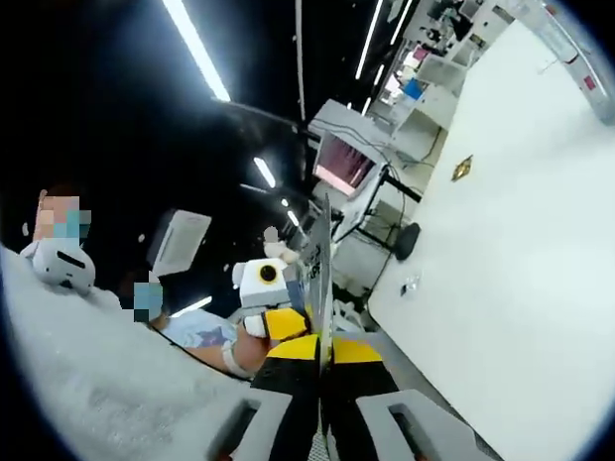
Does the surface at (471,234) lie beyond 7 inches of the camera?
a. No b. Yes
b.
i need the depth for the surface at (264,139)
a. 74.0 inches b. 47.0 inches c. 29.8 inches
c.
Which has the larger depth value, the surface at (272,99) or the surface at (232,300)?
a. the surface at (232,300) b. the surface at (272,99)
a.
